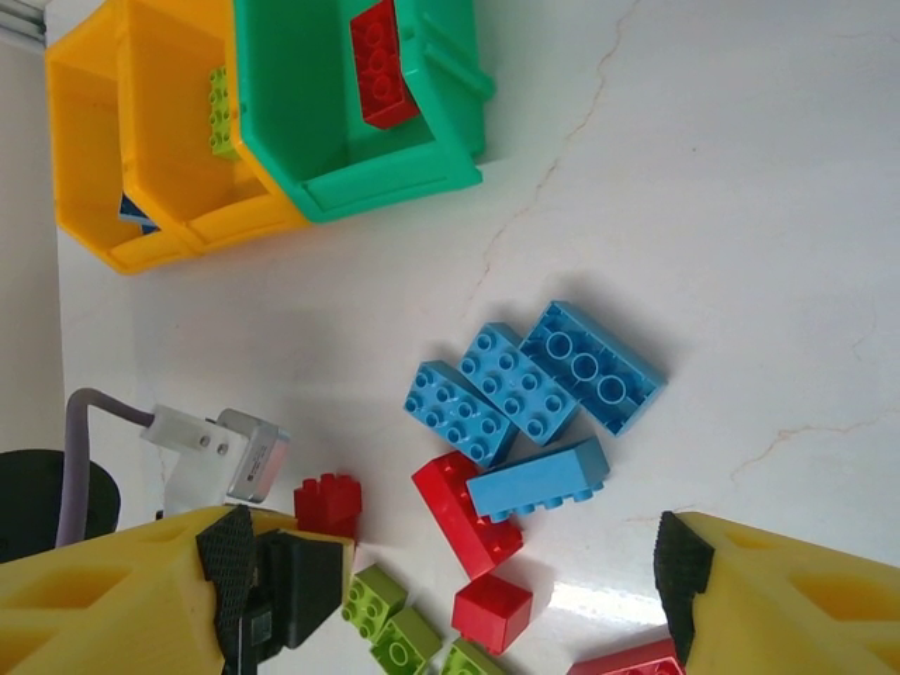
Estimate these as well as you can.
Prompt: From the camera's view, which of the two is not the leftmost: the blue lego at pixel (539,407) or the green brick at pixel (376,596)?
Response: the blue lego

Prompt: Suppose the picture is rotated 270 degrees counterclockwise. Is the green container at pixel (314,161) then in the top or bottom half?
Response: top

